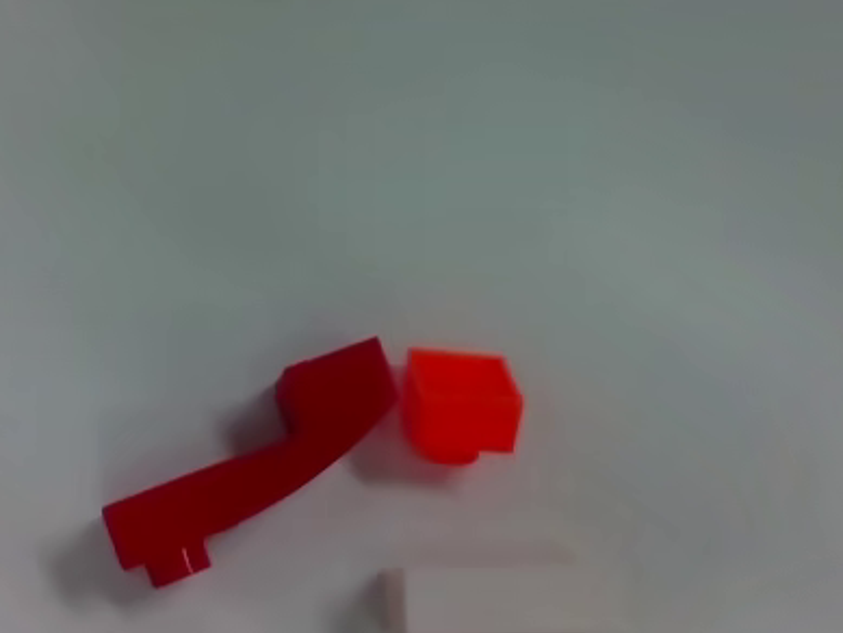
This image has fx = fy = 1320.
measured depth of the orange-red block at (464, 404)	0.194 meters
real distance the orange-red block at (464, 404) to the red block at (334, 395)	0.019 meters
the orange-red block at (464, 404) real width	0.018 meters
